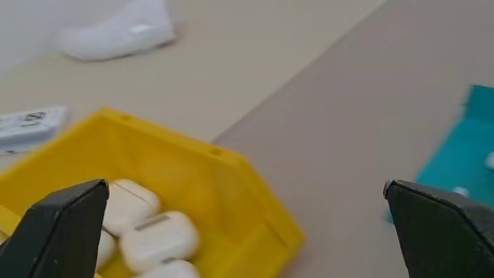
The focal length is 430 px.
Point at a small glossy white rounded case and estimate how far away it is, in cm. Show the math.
Position in the image: (167, 236)
Edges: (121, 252), (196, 229)
Apparent size = √((196 − 121)² + (252 − 229)²) = 78 px
True size ≈ 4.8 cm
Distance from the camera = focal length × true size ÷ apparent size = 430 × 4.8 ÷ 78 = 26.5 cm
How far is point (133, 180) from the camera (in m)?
0.32
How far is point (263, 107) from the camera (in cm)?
41.7
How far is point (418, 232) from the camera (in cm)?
8.9
